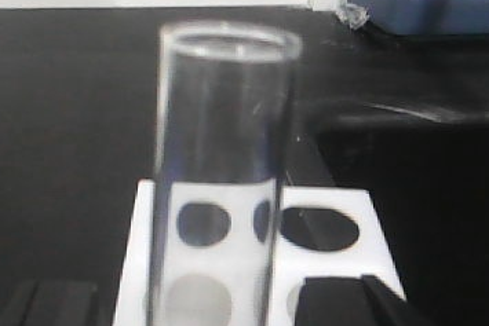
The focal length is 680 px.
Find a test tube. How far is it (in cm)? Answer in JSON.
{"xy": [223, 70], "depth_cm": 9.3}
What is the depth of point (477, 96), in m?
0.464
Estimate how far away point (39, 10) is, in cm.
57.6
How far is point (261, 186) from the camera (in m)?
0.100
